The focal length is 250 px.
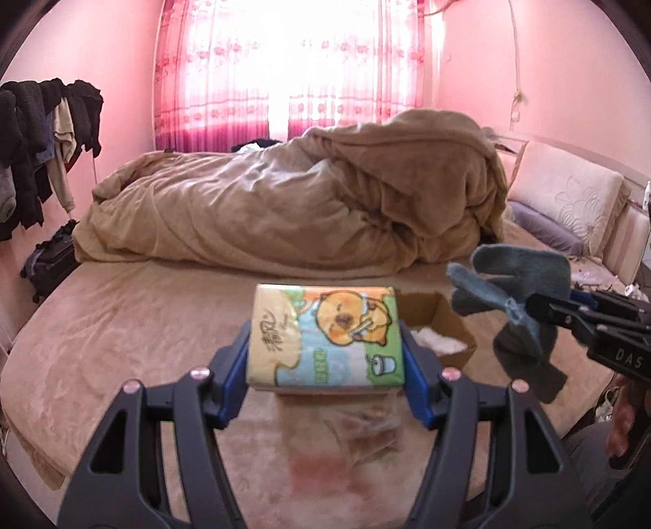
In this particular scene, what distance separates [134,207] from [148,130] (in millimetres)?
2614

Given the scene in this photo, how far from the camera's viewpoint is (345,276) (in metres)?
0.520

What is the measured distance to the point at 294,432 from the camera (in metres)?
0.234

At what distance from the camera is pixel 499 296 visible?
145mm

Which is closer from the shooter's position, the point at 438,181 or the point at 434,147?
the point at 434,147

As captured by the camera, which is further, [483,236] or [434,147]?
[483,236]

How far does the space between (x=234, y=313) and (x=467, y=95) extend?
2.694m

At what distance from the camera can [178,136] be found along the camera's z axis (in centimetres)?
223.5

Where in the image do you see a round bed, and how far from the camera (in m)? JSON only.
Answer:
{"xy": [122, 326], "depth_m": 0.328}

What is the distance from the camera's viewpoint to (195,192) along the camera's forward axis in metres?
0.506

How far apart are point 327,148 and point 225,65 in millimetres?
2574

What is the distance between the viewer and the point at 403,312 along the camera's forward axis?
37.4cm

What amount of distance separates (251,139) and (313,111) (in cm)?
74.8

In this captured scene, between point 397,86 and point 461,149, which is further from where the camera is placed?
point 397,86

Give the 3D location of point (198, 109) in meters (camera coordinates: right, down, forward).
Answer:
(-1.389, -1.702, 2.139)

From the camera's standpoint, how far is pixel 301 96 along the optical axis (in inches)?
88.83

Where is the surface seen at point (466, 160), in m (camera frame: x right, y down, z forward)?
(0.263, -0.189, 0.378)

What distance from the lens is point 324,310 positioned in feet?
0.317
